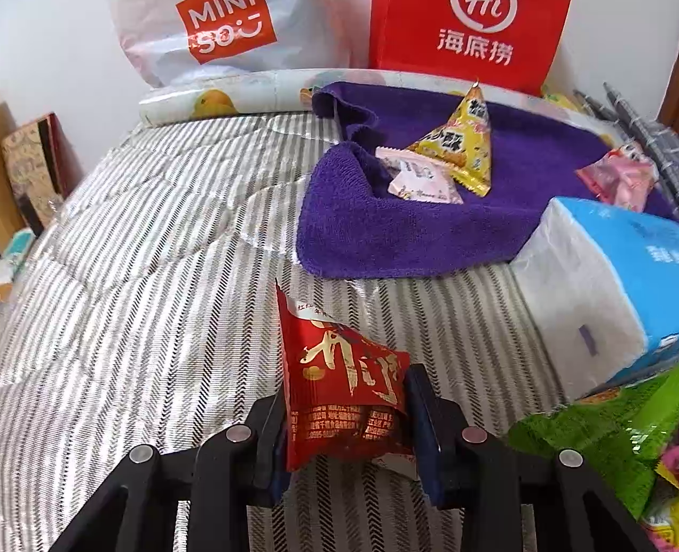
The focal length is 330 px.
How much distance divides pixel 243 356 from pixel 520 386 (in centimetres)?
12.1

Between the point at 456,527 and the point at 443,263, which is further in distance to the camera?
the point at 443,263

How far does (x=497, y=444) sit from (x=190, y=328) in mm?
130

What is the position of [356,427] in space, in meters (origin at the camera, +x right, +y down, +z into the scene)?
(0.004, 0.042, 0.083)

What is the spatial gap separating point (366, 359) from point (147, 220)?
0.576ft

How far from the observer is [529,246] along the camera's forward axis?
15.2 centimetres

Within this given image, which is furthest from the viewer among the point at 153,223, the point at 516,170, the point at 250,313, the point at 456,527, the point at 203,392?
the point at 516,170

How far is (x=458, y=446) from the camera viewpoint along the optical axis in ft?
0.232

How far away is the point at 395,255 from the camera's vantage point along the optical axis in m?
0.153

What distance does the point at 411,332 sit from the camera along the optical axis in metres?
0.142

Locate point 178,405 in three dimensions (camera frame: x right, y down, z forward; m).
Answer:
(-0.065, 0.051, 0.113)

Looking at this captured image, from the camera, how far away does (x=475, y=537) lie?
4.2cm

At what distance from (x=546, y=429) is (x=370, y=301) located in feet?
0.313

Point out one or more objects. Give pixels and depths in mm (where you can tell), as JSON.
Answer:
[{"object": "white shopping bag", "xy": [205, 6]}, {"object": "purple towel", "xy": [403, 241], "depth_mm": 149}, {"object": "red paper bag", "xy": [473, 6]}, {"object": "yellow triangular packet", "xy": [462, 144], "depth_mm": 211}, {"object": "red snack packet", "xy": [344, 379], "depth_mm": 88}]

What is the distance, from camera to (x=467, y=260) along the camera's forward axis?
0.159 meters

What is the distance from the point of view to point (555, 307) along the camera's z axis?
0.430 feet

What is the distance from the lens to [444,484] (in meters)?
0.062

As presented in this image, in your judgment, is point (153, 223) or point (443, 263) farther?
point (153, 223)
